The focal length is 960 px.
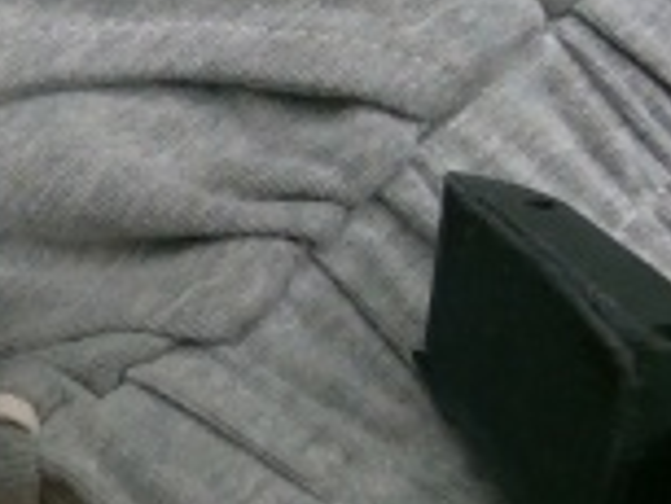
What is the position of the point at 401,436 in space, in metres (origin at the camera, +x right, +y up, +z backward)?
(0.006, -0.018, -0.098)

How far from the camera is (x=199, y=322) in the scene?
9.7 cm

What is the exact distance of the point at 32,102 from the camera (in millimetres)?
105

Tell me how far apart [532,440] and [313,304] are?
2.6 cm

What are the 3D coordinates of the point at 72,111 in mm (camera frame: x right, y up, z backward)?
(-30, 16, -105)

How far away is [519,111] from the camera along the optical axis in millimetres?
122

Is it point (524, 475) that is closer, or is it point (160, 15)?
point (524, 475)

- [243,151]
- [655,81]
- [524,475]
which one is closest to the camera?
[524,475]

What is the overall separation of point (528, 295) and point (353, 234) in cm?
2.5

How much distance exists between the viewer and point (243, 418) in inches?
3.70

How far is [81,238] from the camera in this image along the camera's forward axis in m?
0.098

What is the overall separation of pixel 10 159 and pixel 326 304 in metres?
0.037

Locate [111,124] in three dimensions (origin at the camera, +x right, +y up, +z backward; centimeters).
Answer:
(-2.5, 1.4, -10.5)

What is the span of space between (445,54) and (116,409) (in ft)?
0.198

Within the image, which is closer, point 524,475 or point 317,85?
point 524,475

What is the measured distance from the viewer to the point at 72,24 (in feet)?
0.373

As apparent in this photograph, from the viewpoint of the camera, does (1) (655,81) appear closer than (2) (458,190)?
No

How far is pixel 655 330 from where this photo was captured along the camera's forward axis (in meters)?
0.077

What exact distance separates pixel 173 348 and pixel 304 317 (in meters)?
0.014

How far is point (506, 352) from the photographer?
0.089m

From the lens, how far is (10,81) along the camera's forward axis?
10.5cm

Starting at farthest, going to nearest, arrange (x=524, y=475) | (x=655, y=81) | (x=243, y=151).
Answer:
(x=655, y=81), (x=243, y=151), (x=524, y=475)
